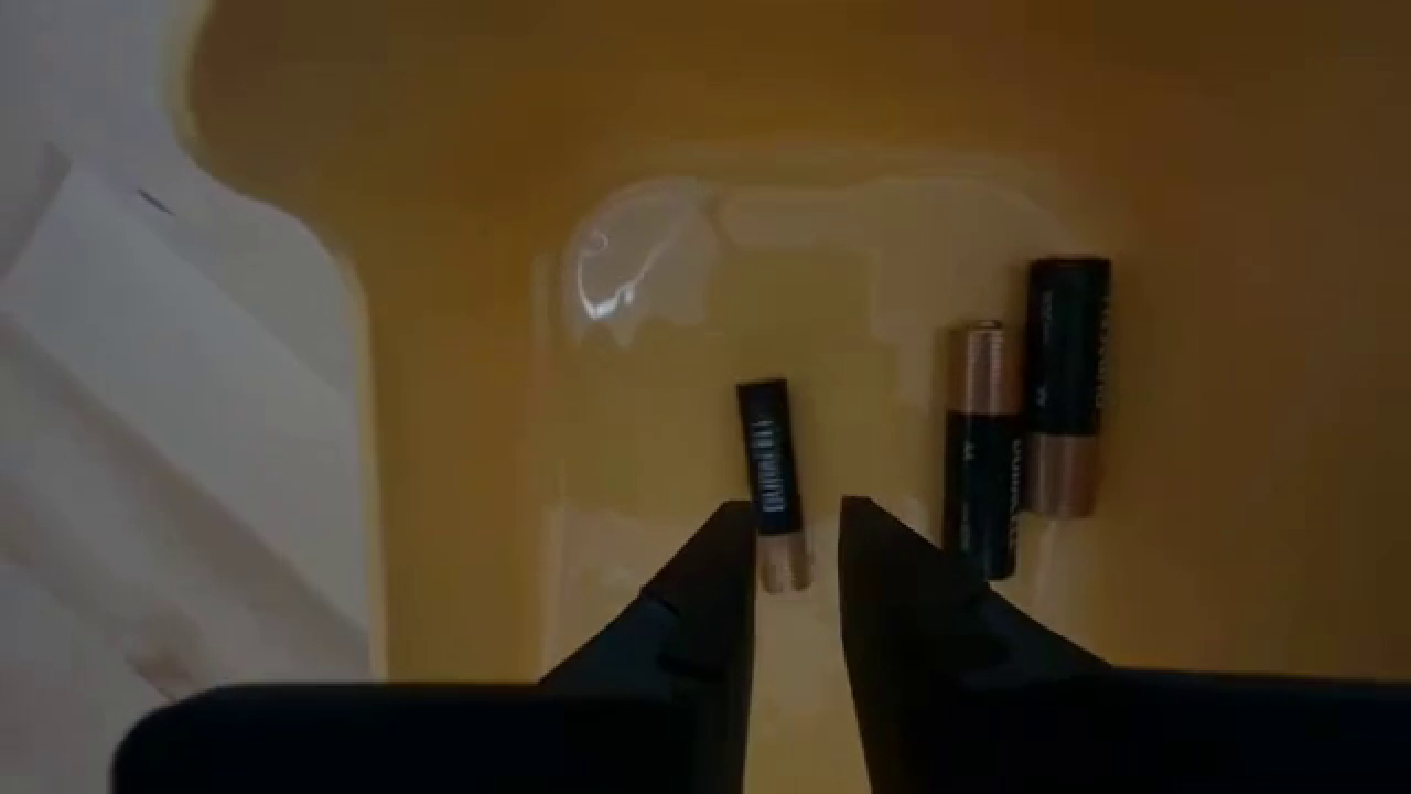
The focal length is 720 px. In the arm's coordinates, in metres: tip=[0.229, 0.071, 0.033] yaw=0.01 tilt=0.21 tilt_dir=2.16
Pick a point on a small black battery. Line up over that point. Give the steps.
Small black battery: pixel (770, 484)
Going straight down, the gripper lands at: (783, 463)
Gap right in the picture ~ -0.003 m
Gap up in the picture ~ -0.004 m
Picture right, in the arm's axes = (cos(yaw), sin(yaw)) = (cos(0.01), sin(0.01)) = (1.000, 0.010)
Picture up, in the arm's axes = (-sin(yaw), cos(yaw)) = (-0.010, 1.000)
Move = gap right * picture right + gap up * picture up = -0.003 * (1.000, 0.010) + (-0.004) * (-0.010, 1.000) = (-0.003, -0.004) m
Goal = tip + move = (0.229, 0.071) + (-0.003, -0.004) = (0.226, 0.067) m
Distance to move = sqrt((-0.003)**2 + (-0.004)**2) = 0.005 m
Lined up before moving (within 0.02 m)? 0.005 < 0.02, so yes
